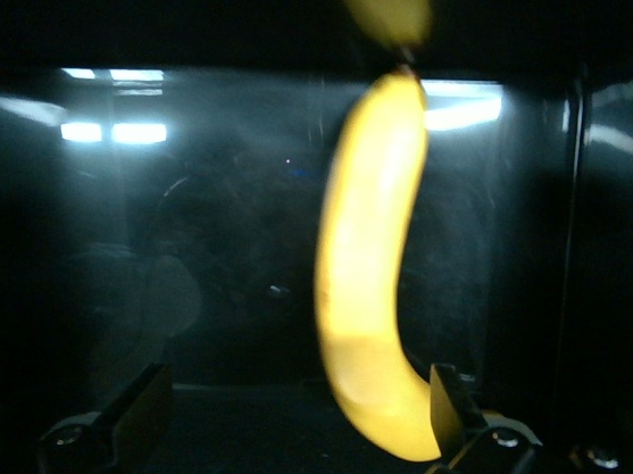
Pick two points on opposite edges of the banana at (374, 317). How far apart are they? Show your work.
Real size: about 15.9 cm
Endpoints: (366, 94), (379, 446)
Size in the image = sqrt((379 - 366)^2 + (446 - 94)^2) = 352 px
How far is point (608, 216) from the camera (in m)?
0.205
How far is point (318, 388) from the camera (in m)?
0.230
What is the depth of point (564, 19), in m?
0.151
